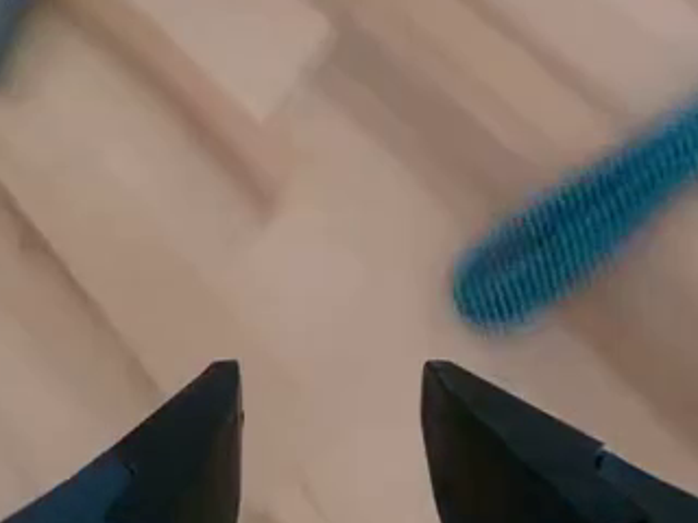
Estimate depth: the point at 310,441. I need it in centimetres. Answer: 22.8cm
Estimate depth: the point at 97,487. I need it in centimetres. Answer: 6.4cm
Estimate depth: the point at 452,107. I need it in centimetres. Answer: 22.0cm
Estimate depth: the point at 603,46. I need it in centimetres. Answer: 20.7cm
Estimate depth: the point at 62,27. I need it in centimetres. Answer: 27.9cm
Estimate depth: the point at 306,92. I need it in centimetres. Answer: 23.8cm
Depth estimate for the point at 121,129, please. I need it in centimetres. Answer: 26.4cm
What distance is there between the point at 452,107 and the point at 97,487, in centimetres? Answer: 17.9cm
